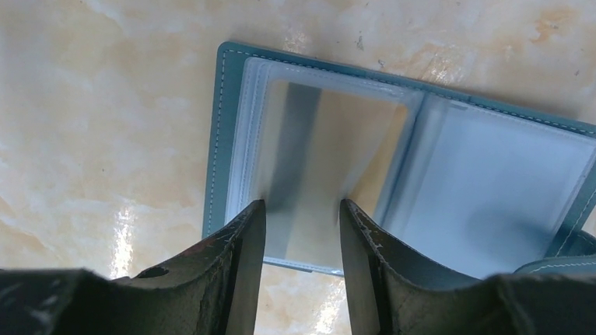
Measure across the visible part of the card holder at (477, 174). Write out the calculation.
Physical size ≈ 15.3 cm
Edges: (211, 144), (584, 221)
Size in pixels = √((584 − 211)² + (221 − 144)²) = 381 px
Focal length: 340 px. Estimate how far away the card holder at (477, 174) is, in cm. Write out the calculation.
Depth = focal length × physical size ÷ size in pixels = 340 × 15.3 ÷ 381 = 13.7 cm
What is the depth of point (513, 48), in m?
0.130
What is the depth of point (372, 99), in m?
0.129
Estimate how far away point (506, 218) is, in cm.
13.3
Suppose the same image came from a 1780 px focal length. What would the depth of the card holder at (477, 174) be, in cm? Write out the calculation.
Depth = focal length × physical size ÷ size in pixels = 1780 × 15.3 ÷ 381 = 71.5 cm
